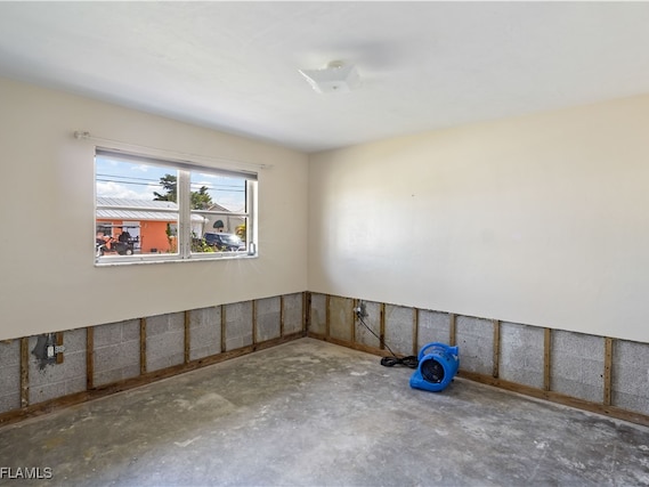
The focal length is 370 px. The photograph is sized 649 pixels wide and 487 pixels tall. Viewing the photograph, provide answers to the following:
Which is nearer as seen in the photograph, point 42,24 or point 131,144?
point 42,24

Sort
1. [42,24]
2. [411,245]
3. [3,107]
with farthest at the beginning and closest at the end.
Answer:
[411,245] > [3,107] > [42,24]

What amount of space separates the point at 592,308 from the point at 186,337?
13.2ft

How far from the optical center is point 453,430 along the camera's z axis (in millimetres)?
2844

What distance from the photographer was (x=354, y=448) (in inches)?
103

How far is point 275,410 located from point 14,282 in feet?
7.62

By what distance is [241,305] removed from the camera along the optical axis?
4.64m

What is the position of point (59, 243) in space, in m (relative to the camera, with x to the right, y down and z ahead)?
(-2.24, 0.00, 3.21)

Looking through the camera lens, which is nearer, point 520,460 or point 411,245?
point 520,460

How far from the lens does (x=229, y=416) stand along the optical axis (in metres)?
3.09

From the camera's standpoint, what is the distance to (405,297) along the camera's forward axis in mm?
4425

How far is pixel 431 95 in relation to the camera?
3047 millimetres

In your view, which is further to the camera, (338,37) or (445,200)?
(445,200)

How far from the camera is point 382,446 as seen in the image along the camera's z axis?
2639 millimetres

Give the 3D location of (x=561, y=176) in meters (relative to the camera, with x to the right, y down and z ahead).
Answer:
(2.16, -0.61, 3.25)

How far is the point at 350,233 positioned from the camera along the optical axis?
495cm

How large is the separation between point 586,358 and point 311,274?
3422 mm

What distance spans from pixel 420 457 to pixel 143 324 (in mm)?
2856

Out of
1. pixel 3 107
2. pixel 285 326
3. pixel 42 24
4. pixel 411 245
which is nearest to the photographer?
pixel 42 24

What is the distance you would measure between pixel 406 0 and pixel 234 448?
297 centimetres

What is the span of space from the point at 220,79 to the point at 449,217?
2.65 metres

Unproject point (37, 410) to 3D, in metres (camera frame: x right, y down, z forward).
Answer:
(-2.35, 1.37, 3.11)

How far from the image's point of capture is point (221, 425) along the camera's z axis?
2.94 meters
